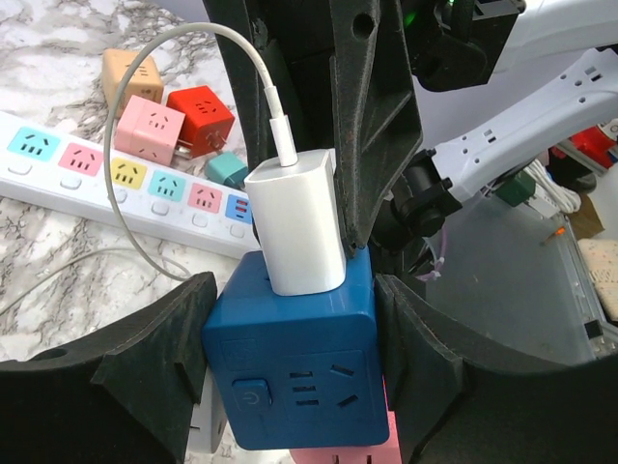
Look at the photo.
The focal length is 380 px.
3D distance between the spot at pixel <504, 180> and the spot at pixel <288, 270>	76 cm
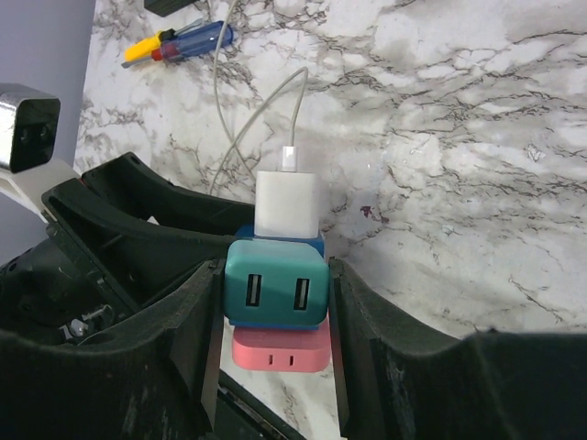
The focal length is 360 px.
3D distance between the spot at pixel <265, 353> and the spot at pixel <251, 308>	4 cm
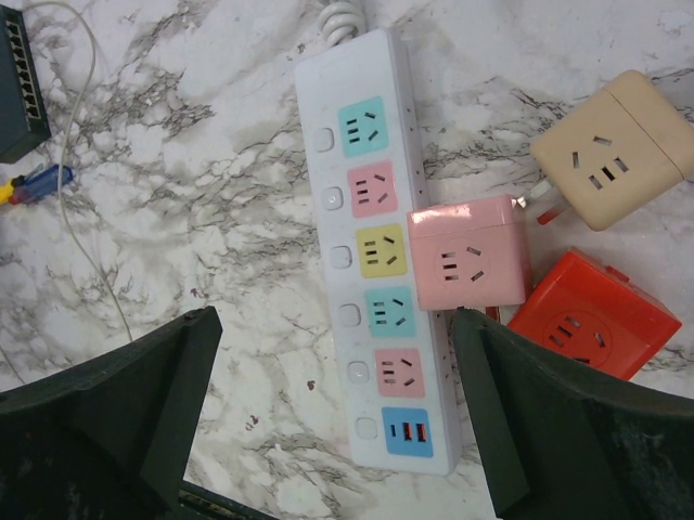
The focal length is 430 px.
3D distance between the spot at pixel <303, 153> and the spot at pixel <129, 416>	28 cm
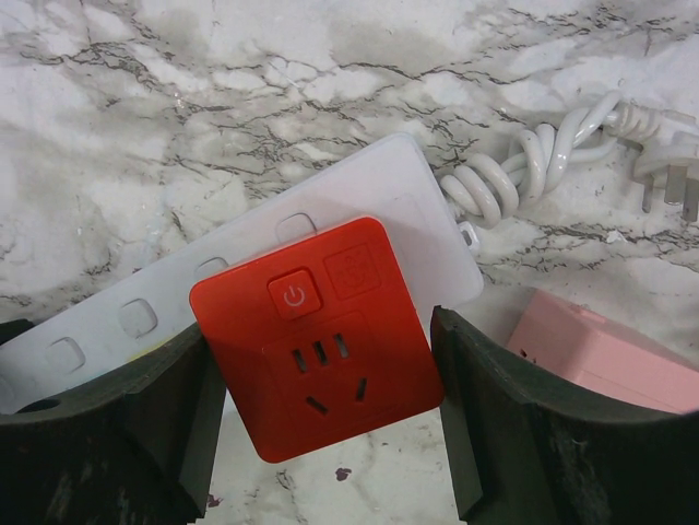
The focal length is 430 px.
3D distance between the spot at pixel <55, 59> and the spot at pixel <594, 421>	26 cm
